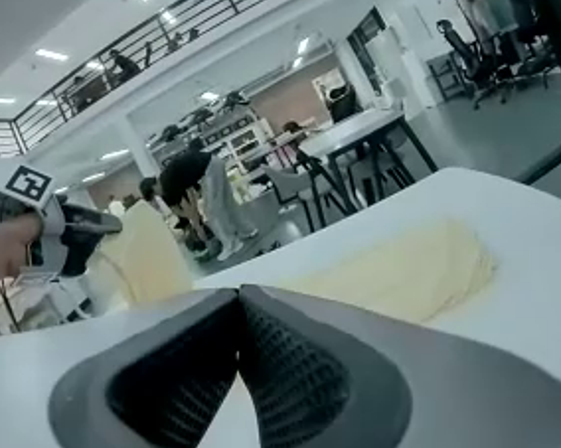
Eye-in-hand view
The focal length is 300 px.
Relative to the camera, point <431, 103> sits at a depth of 15.0 feet.
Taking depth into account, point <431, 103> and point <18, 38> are 28.1 feet apart.
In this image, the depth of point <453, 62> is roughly 12.3 feet.
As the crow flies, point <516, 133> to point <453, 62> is 7.4 feet.
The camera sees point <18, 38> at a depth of 13.6 feet.
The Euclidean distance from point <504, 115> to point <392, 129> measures 6.3 feet.
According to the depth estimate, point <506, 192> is 1.7 feet from the camera.
